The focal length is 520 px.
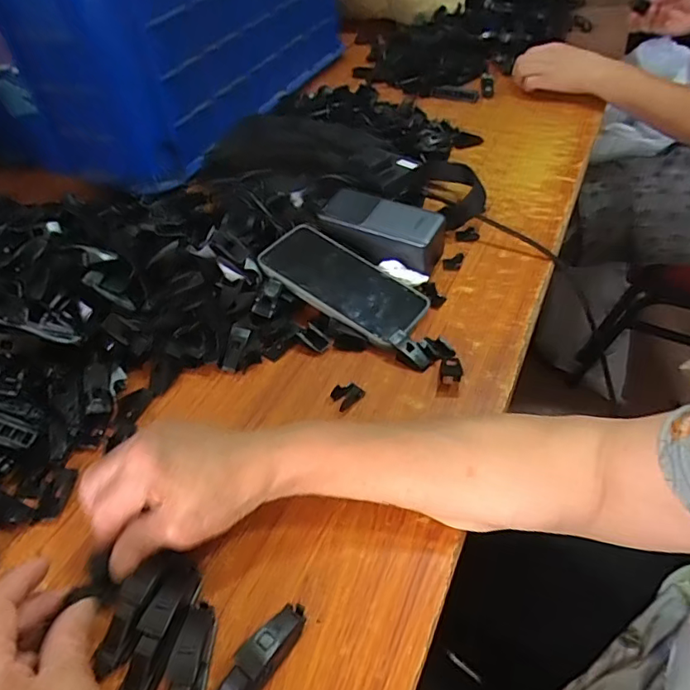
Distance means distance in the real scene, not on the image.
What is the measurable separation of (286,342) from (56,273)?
20.0 centimetres

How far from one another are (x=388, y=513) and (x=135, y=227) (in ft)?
1.240

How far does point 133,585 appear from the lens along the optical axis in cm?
32.2

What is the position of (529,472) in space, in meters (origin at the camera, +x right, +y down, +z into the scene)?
(0.116, 0.080, 0.327)

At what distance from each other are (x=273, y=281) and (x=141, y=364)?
0.469ft

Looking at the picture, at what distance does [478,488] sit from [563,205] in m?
0.443

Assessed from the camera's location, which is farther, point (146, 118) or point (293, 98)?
point (293, 98)

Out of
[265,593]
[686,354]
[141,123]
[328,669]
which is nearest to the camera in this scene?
[328,669]

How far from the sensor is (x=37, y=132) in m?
0.689

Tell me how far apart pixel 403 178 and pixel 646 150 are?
22.82 inches

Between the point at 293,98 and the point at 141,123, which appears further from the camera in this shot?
the point at 293,98

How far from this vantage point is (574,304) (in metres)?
1.109

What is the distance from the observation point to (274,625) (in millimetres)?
303

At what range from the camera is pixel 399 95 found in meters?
0.869

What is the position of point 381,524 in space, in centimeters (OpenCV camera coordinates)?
(2.6, 12.5, 36.1)

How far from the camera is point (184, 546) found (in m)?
0.312

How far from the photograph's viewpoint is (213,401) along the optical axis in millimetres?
449

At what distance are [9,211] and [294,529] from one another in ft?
1.669

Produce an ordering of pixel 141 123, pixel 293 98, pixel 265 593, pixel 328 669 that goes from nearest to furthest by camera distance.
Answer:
pixel 328 669 < pixel 265 593 < pixel 141 123 < pixel 293 98

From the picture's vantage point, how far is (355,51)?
1026 mm

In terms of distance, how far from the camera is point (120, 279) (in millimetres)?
457

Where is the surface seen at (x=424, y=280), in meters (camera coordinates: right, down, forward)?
(0.081, -0.065, 0.525)
